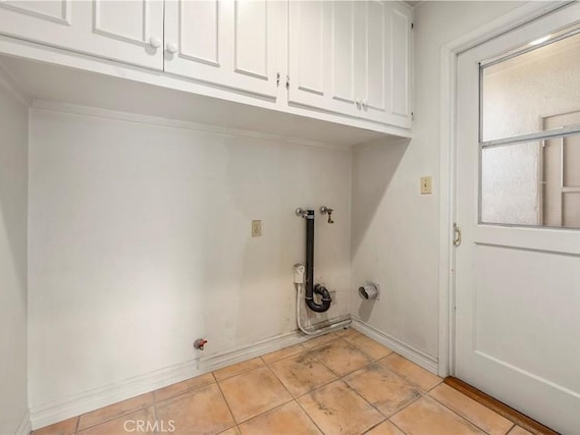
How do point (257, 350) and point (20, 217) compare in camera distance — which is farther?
point (257, 350)

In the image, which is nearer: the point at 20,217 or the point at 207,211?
the point at 20,217

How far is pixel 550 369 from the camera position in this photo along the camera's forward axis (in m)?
1.28

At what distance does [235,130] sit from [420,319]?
179 centimetres

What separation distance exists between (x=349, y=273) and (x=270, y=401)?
1224 mm

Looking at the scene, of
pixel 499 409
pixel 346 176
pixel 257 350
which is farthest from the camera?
pixel 346 176

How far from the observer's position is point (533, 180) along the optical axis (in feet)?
4.36

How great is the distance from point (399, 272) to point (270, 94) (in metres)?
1.51

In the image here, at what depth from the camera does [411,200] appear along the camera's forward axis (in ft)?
5.98

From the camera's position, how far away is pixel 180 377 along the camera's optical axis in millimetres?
1557

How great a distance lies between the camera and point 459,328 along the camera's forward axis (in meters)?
1.62

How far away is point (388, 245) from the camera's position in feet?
6.54

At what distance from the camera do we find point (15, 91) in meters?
1.04

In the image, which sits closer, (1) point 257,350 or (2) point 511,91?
(2) point 511,91

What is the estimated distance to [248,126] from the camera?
5.42 feet

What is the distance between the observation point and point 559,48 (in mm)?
1253

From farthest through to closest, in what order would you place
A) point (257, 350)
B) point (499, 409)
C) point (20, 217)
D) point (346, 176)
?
point (346, 176) → point (257, 350) → point (499, 409) → point (20, 217)

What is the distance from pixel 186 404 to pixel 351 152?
83.8 inches

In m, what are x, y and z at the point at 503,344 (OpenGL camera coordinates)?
(1.16, -0.69, -1.44)

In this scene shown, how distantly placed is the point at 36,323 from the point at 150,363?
602 millimetres

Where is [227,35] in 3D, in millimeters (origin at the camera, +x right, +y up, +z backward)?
(-277, 807, -1125)

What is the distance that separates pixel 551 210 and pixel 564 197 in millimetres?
73

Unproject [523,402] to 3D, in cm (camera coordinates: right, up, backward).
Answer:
(120, -95, -136)
